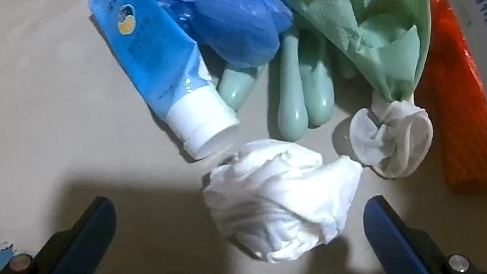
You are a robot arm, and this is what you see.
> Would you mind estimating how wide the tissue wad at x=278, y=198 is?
56 millimeters
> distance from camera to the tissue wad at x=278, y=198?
96 millimeters
